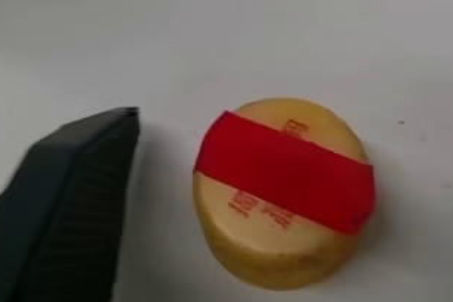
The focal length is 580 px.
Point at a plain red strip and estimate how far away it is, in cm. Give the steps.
Pixel: (284, 170)
Edges: (204, 138), (372, 206)
Size in pixels = √((372 − 204)² + (206 − 138)²) = 181 px
Real size ≈ 2.9 cm
Distance = focal length × real size ÷ size in pixels = 580 × 2.9 ÷ 181 = 9.3 cm
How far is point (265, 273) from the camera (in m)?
0.092
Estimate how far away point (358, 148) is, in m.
0.096
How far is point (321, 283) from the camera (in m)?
0.098
